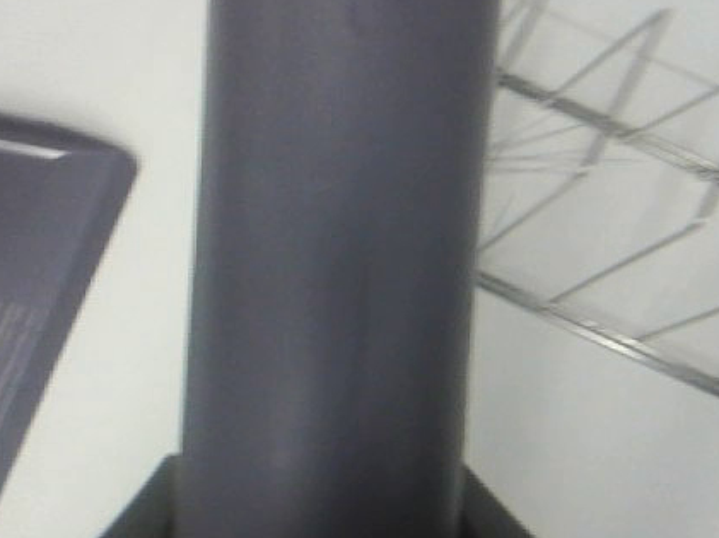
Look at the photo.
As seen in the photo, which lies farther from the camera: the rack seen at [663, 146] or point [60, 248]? The rack seen at [663, 146] is further away.
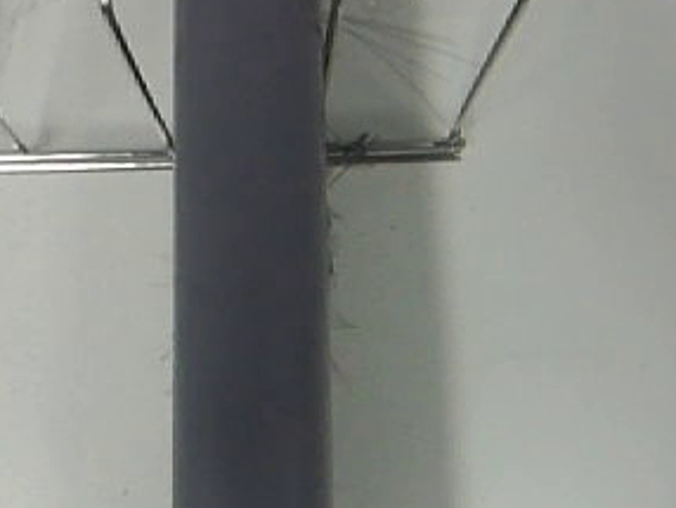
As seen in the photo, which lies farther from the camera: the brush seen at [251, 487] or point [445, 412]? Point [445, 412] is further away.
